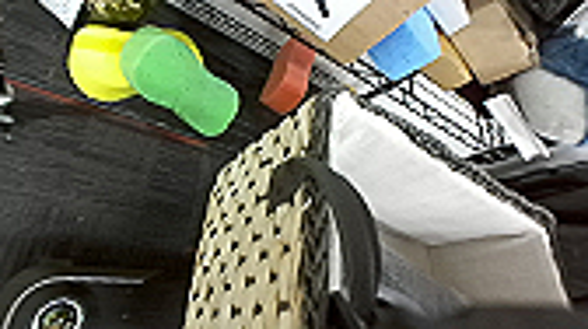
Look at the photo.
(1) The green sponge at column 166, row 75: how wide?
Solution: 9.8 centimeters.
